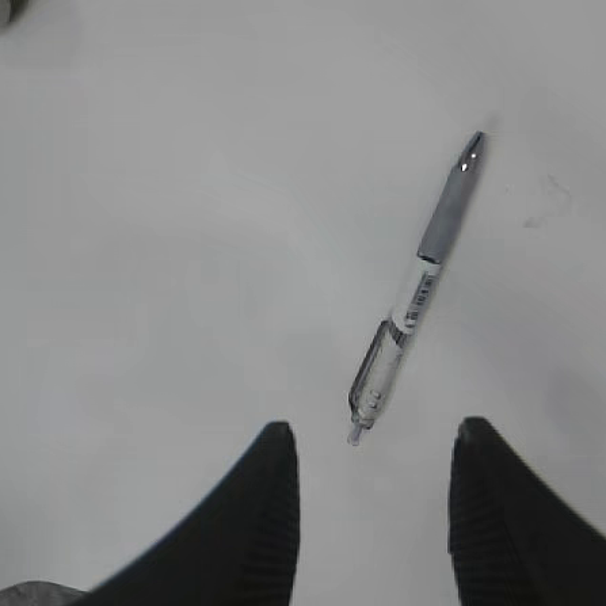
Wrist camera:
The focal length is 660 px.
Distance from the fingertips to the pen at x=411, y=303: 171 mm.
